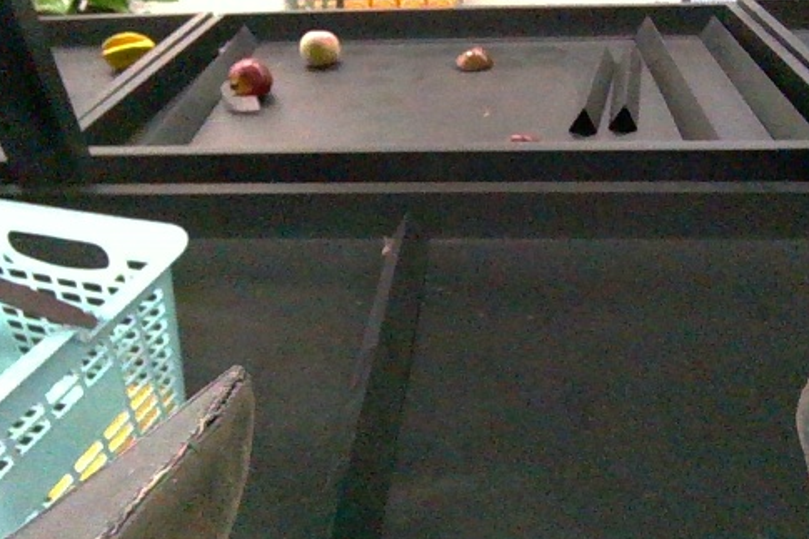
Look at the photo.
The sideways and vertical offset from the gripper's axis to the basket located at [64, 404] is 11 inches to the left and 9 inches down.
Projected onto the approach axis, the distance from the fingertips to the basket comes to 10 inches.
